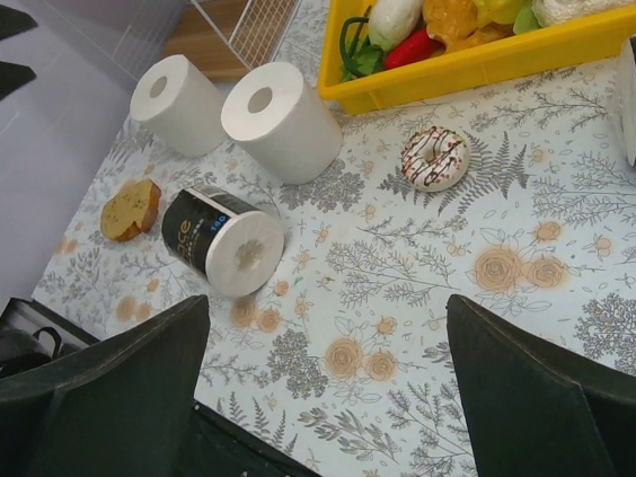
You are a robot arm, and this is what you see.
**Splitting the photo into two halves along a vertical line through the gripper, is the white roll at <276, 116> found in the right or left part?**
left

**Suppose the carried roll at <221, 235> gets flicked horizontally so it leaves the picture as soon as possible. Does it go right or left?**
left

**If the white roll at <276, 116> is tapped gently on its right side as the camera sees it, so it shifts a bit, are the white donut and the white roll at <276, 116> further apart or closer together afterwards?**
further apart

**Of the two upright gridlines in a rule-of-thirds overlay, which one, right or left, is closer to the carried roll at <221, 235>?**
left

